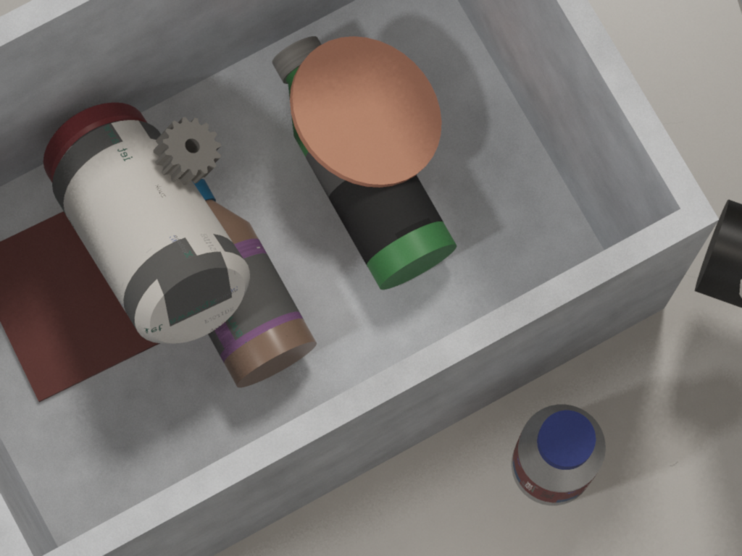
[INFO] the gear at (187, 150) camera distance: 1.32 m
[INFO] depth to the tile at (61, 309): 1.41 m
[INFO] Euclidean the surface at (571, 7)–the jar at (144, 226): 0.26 m
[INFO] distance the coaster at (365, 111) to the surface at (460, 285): 0.12 m
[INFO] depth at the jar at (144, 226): 1.31 m
